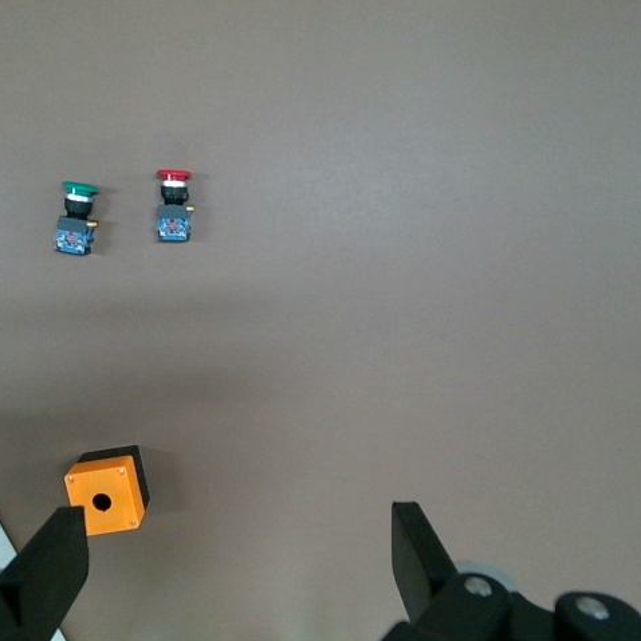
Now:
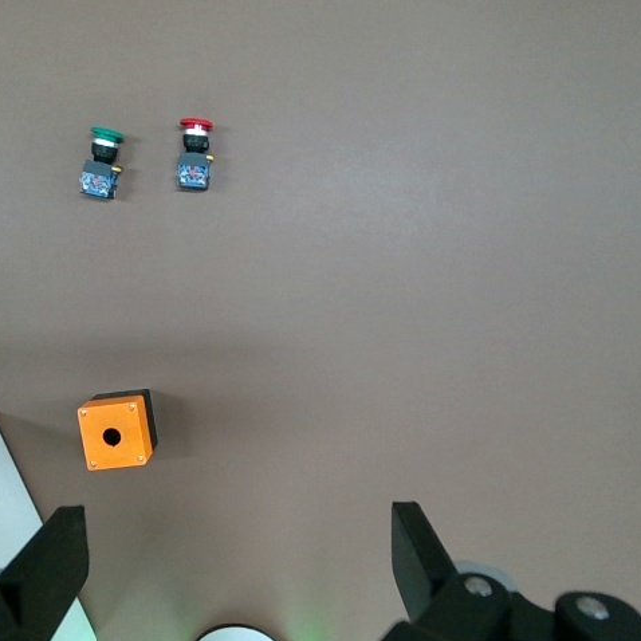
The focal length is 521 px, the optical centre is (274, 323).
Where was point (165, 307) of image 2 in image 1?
[151, 362]
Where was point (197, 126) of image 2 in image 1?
[175, 178]
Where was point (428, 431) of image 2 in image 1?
[425, 473]
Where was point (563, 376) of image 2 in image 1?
[559, 412]
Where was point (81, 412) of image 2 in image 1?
[68, 478]
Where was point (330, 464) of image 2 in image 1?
[327, 511]
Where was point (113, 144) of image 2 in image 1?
[87, 198]
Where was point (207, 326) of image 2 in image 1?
[195, 379]
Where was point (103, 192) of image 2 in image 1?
[79, 249]
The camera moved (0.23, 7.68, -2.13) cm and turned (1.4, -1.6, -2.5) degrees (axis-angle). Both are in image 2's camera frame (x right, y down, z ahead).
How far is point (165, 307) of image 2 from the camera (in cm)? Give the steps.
In image 1: (151, 362)
Lens distortion: small
With the camera's turn undone = (151, 362) rotated by (-1.4, 1.6, 2.5) degrees = (164, 369)
Disparity in y = 369 - 307 = 62 px
Pixels from centre = 369 - 323 = 46 px
Depth = (focal length * move down - pixels from centre * move ahead) / disparity = (521 * 7.68 - 46 * (-2.13)) / 62 = (4001.28 - (-97.98)) / 62 = 4099.26 / 62 = 66.1 cm
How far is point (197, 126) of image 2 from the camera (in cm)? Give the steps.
In image 1: (175, 178)
Lens distortion: small
With the camera's turn undone = (175, 178) rotated by (-1.4, 1.6, 2.5) degrees = (197, 188)
Disparity in y = 188 - 126 = 62 px
Pixels from centre = 188 - 323 = -135 px
Depth = (focal length * move down - pixels from centre * move ahead) / disparity = (521 * 7.68 - (-135) * (-2.13)) / 62 = (4001.28 - 287.55) / 62 = 3713.73 / 62 = 59.9 cm
